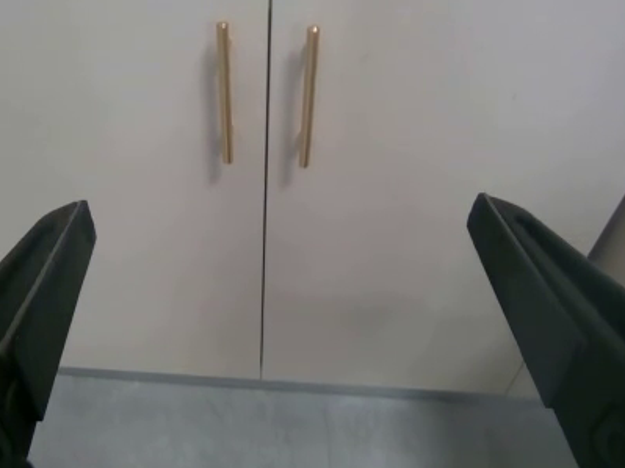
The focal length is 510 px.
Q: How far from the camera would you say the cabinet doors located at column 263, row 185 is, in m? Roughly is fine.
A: 0.56
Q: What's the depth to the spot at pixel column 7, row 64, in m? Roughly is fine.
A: 0.45
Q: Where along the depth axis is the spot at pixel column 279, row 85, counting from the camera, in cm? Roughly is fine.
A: 48
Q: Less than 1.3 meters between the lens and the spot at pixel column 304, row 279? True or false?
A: True.
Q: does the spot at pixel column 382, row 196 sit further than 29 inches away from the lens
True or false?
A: False.
